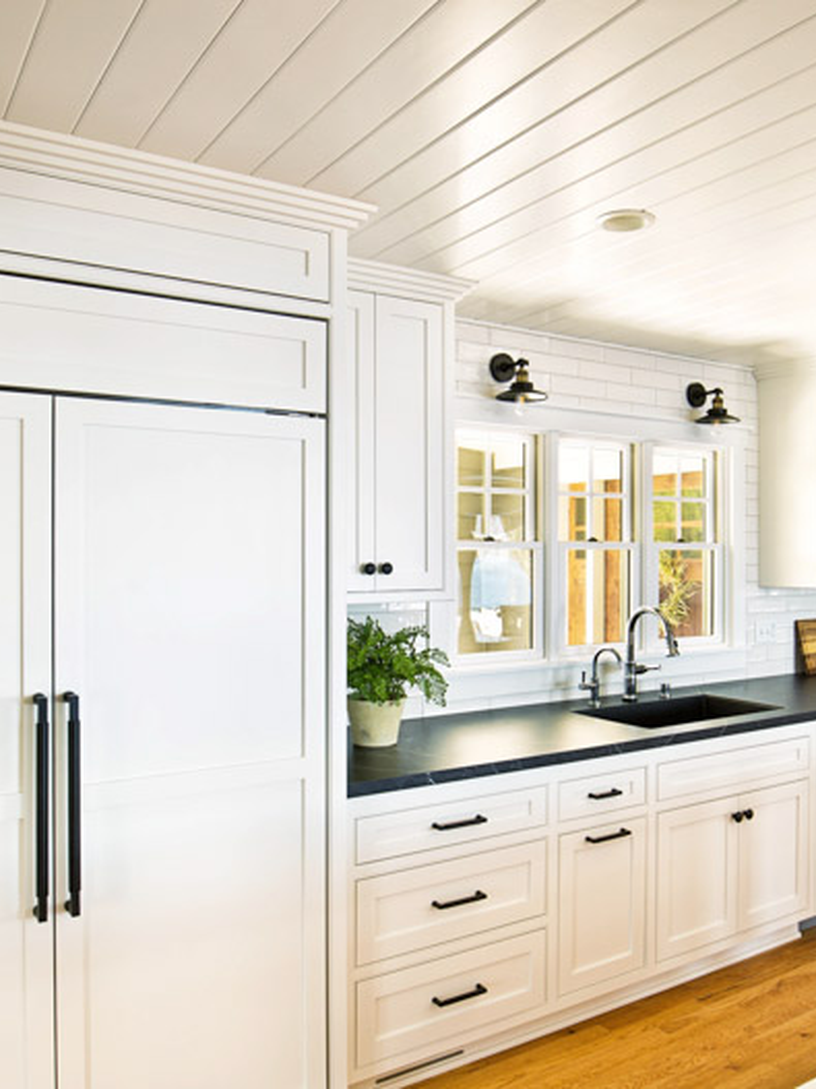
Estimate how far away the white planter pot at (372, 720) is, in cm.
293.4
